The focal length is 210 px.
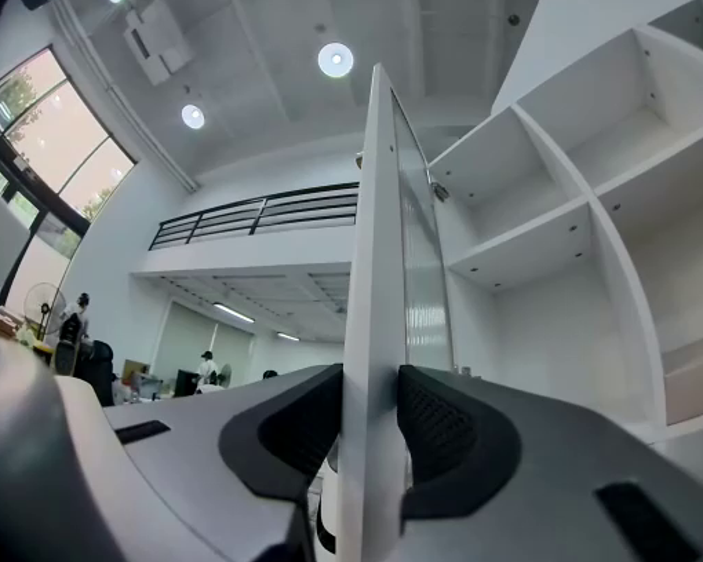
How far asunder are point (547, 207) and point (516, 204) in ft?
0.312

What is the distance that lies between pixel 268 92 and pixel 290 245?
129.75 inches

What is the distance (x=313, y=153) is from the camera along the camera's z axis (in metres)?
3.410

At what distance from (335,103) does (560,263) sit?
4.416m

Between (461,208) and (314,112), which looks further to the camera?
(314,112)

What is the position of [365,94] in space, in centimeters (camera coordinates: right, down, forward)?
(18.5, -336.1, 293.0)

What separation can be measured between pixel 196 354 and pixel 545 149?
646.7 cm

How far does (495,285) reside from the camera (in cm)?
44.3

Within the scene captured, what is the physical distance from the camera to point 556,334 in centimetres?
33.2

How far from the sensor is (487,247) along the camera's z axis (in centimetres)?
31.8

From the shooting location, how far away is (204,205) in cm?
365.4

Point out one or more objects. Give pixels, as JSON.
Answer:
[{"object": "cabinet door", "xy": [382, 248]}]

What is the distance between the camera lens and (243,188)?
3512 millimetres

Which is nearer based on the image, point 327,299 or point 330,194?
point 330,194

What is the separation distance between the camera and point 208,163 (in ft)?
13.451

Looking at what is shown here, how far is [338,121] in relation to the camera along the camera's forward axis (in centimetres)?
338.3

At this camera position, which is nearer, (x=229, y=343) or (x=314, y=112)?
(x=314, y=112)

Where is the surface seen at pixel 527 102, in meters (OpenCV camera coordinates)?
(0.390, -0.401, 0.275)
